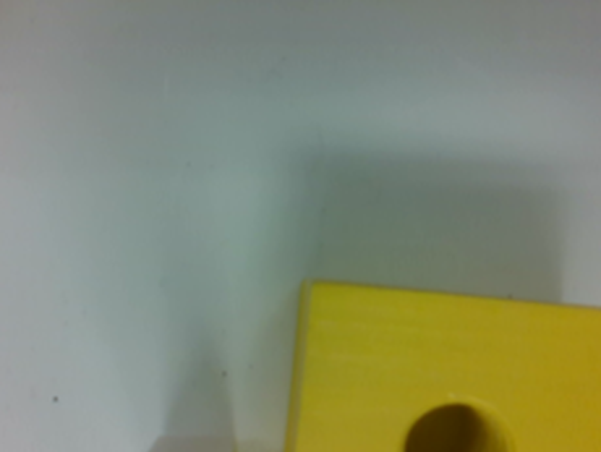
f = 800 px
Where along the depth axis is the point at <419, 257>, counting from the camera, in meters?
Its depth is about 0.149 m.
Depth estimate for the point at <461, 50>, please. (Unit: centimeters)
Estimated at 15.1 cm.
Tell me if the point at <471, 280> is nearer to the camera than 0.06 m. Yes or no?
no
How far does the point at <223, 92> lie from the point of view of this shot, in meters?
Approximately 0.149 m.
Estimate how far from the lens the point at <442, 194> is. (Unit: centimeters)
14.9 cm.
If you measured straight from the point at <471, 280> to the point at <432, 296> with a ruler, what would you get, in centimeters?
Close to 3.3 cm.
